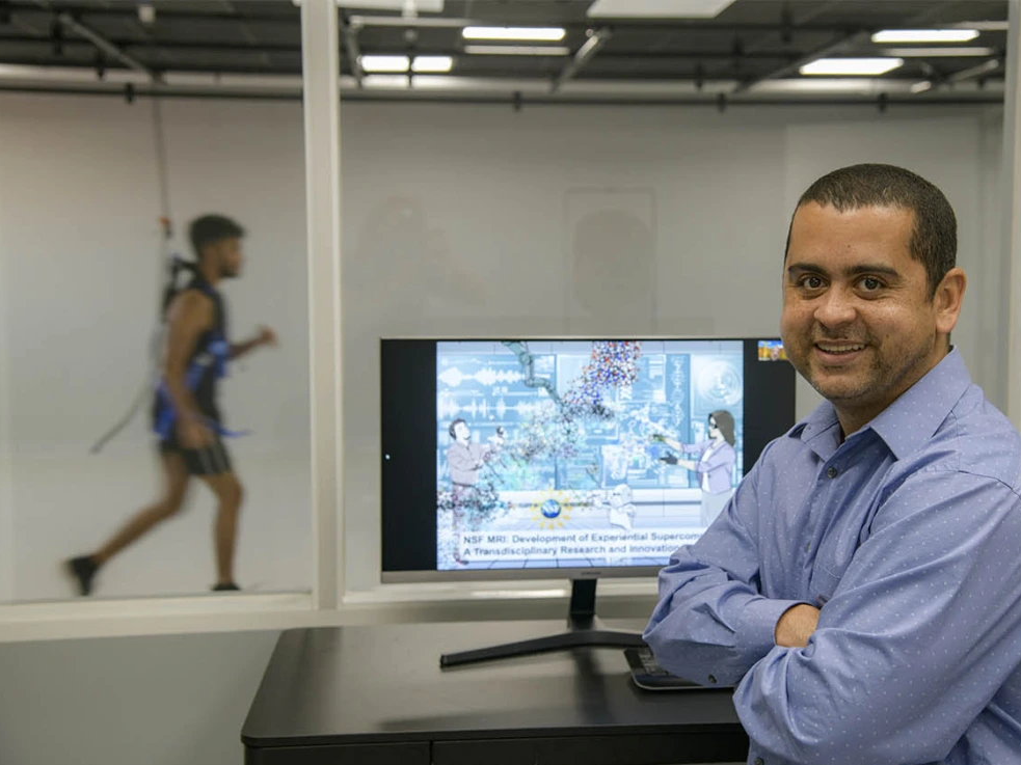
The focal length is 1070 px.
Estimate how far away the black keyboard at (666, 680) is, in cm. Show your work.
Edges: (625, 649), (715, 690)
Physical size ≈ 17.9 cm
Size in pixels = √((715 − 625)² + (690 − 649)²) = 99 px
Distance from the camera = focal length × physical size ÷ size in pixels = 1070 × 17.9 ÷ 99 = 193.5 cm
